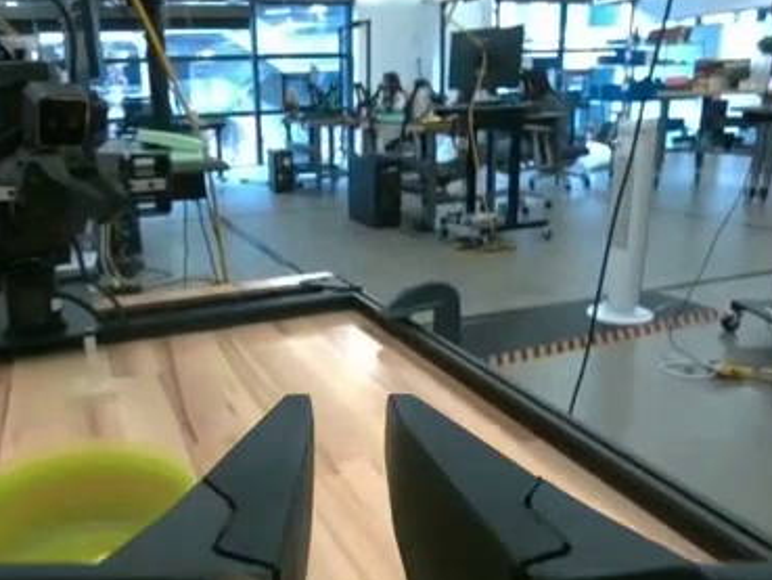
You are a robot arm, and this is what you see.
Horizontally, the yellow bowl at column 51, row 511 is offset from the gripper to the left.
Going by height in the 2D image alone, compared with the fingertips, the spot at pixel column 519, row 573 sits lower.
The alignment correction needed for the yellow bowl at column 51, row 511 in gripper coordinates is 5.4in to the left and 6.6in down.
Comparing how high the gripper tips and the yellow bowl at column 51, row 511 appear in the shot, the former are higher.
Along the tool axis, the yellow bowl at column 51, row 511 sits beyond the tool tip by 7.6in.
